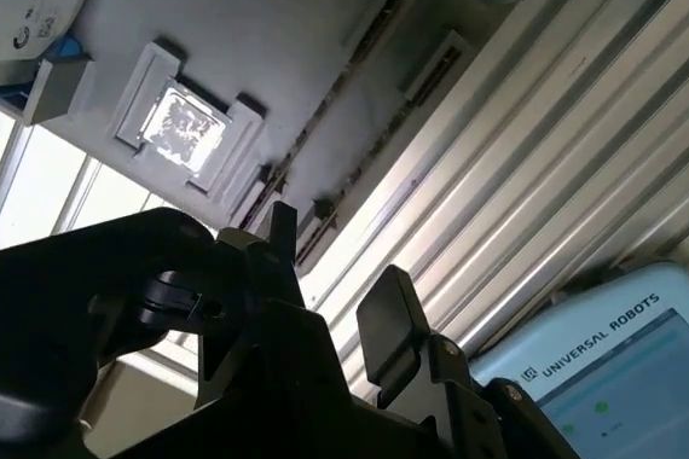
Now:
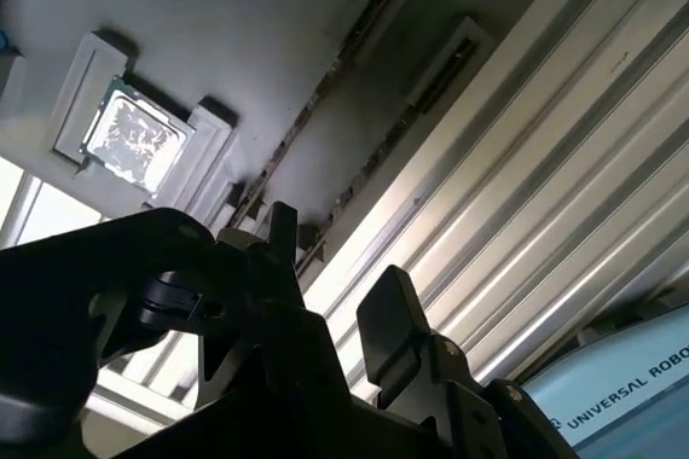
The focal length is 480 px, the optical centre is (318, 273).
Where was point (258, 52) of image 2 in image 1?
[284, 57]
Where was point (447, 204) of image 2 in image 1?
[438, 186]
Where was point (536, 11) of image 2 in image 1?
[509, 24]
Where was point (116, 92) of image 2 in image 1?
[170, 89]
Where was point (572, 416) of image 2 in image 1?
[546, 365]
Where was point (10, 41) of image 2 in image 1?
[84, 48]
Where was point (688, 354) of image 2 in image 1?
[641, 309]
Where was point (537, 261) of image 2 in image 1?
[515, 233]
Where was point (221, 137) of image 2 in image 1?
[254, 126]
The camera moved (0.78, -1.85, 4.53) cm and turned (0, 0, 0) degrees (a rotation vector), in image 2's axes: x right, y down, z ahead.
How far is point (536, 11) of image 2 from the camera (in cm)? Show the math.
In image 1: (509, 24)
Lens distortion: small
Without the rotation = (509, 24) rotated by (0, 0, 0) degrees = (509, 24)
Shift in x = 509 − 536 = -27 px
Pixels from centre = 509 − 318 = 191 px
Depth = (focal length × move right − pixels from centre × move ahead) / shift = (480 × 0.78 − 191 × 4.53) / (-27) = (374.4 − 865.23) / (-27) = -490.83 / (-27) = 18.2 cm
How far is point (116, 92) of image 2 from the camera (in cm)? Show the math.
In image 1: (170, 89)
Lens distortion: small
Without the rotation = (170, 89) rotated by (0, 0, 0) degrees = (170, 89)
Shift in x = 170 − 116 = 54 px
Pixels from centre = 170 − 318 = -148 px
Depth = (focal length × move right − pixels from centre × move ahead) / shift = (480 × 0.78 − (-148) × 4.53) / 54 = (374.4 − (-670.44)) / 54 = 1044.84 / 54 = 19.3 cm
